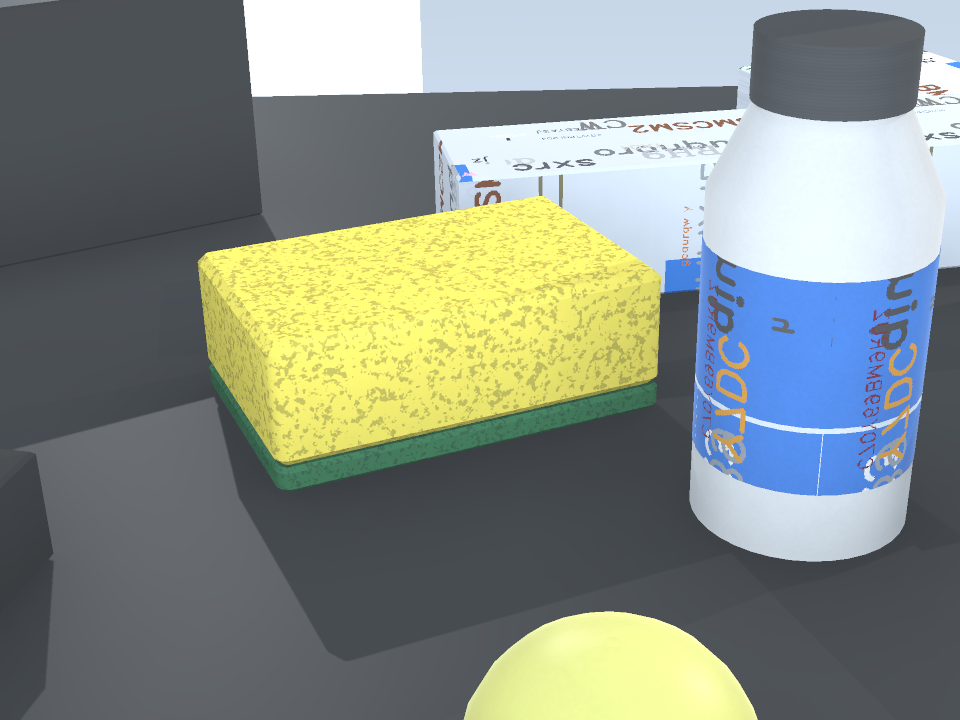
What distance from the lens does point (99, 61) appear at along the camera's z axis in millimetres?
420

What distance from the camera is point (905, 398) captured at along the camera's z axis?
0.891 feet

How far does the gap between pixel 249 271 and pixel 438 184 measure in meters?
0.100

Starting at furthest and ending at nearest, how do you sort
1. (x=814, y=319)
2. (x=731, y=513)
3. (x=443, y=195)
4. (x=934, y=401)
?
(x=443, y=195) > (x=934, y=401) > (x=731, y=513) > (x=814, y=319)

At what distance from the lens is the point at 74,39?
1.359 feet

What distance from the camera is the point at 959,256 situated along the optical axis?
412mm

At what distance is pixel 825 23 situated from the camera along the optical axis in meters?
0.261

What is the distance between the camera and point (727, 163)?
0.872ft

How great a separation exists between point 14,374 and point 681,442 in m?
0.168

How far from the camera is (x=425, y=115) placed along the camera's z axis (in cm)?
56.5

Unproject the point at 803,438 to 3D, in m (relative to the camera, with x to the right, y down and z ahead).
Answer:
(0.061, 0.015, 0.270)

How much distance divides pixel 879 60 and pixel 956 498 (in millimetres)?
102

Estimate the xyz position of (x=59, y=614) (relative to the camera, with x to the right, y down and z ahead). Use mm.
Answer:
(-79, 48, 270)

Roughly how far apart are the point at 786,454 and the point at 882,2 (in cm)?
427.0

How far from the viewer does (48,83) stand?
0.415 metres

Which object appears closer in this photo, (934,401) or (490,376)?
(490,376)

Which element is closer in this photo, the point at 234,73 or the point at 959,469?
the point at 959,469
